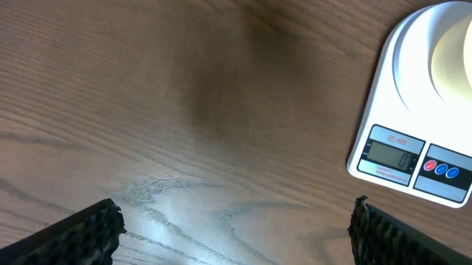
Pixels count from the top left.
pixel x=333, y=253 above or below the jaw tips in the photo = below
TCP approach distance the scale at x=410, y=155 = 16 centimetres
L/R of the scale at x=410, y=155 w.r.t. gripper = right
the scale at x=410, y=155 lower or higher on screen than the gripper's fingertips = higher
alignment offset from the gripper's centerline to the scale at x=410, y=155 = right by 19 centimetres, down by 7 centimetres
